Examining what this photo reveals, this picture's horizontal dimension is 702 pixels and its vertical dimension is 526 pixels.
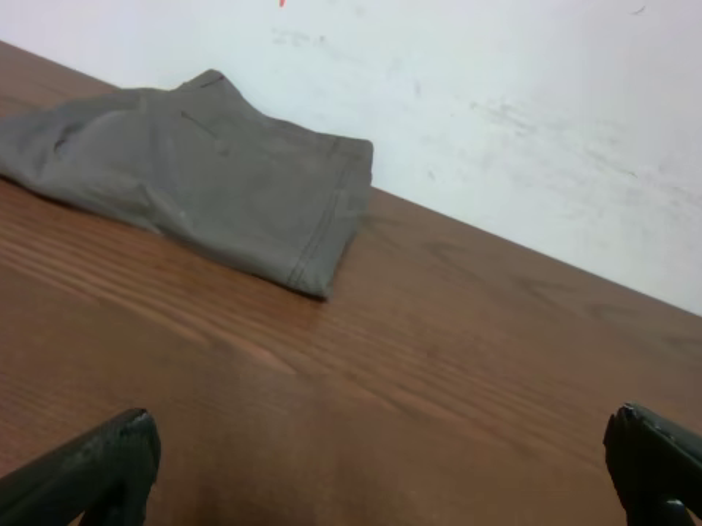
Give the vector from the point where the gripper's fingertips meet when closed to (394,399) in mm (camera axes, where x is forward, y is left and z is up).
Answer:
(233, -25, -61)

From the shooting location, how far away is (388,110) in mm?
552

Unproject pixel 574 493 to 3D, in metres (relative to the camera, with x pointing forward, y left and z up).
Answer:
(0.308, -0.150, -0.155)

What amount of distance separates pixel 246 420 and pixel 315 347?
81 mm

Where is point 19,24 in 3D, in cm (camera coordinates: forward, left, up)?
(58.4, 38.9, 28.2)

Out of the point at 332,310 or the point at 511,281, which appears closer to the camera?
the point at 332,310

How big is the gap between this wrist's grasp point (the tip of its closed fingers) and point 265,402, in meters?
0.213

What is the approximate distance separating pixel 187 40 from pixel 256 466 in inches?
19.16

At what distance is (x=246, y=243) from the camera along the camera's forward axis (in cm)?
38.2

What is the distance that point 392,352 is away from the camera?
365mm

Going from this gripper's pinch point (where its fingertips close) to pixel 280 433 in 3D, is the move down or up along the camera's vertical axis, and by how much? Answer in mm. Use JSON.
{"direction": "down", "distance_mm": 65}

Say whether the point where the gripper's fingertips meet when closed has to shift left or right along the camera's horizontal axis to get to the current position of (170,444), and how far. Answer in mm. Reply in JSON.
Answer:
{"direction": "left", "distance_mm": 99}

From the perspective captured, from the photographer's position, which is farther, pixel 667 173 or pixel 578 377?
pixel 667 173

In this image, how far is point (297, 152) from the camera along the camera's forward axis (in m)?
0.501

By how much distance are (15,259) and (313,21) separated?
14.49 inches

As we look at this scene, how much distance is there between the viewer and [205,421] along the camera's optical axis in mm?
270

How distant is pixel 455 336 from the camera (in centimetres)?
40.9

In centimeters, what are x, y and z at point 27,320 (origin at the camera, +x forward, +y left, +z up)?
(28.9, 18.9, -3.4)

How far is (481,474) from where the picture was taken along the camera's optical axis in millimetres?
298

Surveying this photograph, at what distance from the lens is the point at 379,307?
16.04 inches

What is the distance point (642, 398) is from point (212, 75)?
1.796ft

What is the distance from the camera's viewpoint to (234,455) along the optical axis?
259mm

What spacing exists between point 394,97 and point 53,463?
0.527 m

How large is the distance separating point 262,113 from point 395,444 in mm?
430

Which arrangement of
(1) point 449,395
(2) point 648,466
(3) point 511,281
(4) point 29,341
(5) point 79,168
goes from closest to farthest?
(2) point 648,466
(4) point 29,341
(1) point 449,395
(5) point 79,168
(3) point 511,281

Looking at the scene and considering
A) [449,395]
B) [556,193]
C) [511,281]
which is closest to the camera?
[449,395]
